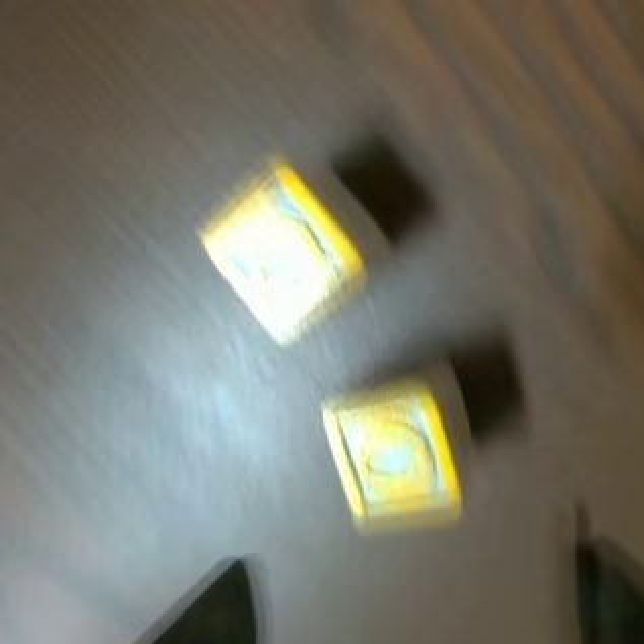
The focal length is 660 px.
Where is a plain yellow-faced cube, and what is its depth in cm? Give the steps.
Pixel: (281, 250)
Endpoints: (237, 292), (329, 215)
Size in the image = sqrt((329 - 237)**2 + (292 - 215)**2) = 120 px
Real size ~ 2.9 cm
Distance from the camera = focal length * real size / size in the image = 660 * 2.9 / 120 = 15.9 cm
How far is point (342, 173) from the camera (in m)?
0.17
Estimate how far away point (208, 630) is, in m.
0.07
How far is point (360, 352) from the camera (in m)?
0.19
